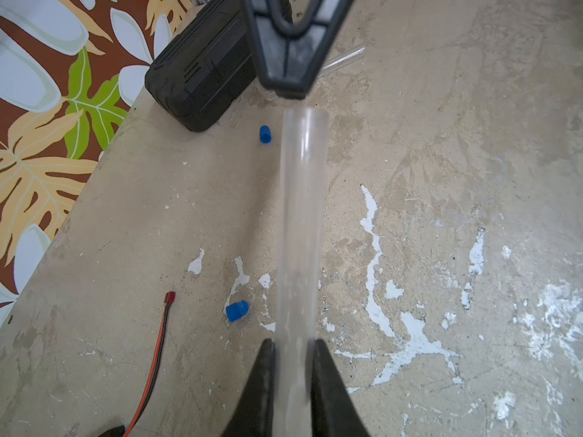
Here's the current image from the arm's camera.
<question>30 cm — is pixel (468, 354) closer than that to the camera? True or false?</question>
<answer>True.</answer>
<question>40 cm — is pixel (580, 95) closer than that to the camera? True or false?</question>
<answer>True.</answer>
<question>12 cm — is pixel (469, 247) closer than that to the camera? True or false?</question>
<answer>False.</answer>
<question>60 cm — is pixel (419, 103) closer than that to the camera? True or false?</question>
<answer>True.</answer>
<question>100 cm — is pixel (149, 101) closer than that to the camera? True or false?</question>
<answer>True.</answer>
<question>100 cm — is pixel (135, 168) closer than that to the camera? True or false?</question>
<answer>True.</answer>
